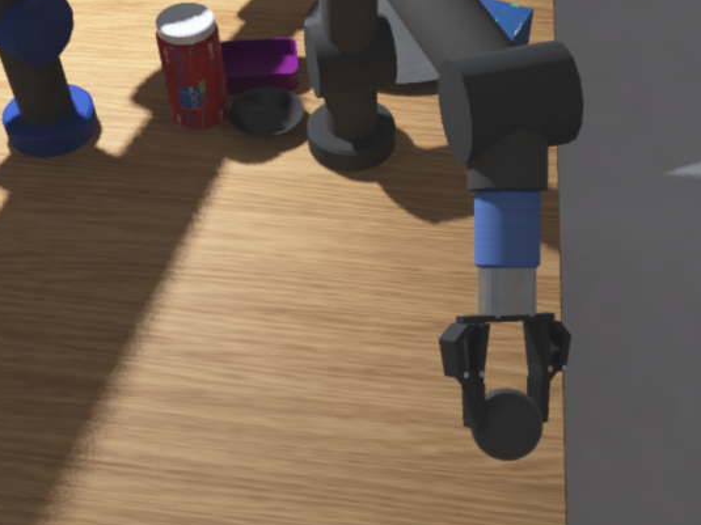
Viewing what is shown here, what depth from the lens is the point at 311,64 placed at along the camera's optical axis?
3.486 ft

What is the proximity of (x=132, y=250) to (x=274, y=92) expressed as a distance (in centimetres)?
29.8

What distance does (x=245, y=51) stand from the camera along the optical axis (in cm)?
127.6

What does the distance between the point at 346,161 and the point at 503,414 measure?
47.9 cm

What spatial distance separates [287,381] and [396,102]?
450mm

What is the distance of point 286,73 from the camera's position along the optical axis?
3.978 ft

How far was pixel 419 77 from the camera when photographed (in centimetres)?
122.1

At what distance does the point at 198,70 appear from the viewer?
1.111 metres

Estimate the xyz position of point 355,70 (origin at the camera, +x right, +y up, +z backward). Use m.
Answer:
(0.006, 0.213, -1.029)

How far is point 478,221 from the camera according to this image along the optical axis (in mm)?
728

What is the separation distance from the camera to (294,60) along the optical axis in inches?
50.12

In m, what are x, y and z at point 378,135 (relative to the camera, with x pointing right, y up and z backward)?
(0.033, 0.153, -1.121)

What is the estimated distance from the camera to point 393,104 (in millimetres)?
1214

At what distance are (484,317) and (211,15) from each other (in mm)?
572

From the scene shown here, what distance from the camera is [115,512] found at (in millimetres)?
843

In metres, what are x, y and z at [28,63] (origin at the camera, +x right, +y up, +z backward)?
(-0.372, 0.230, -1.074)
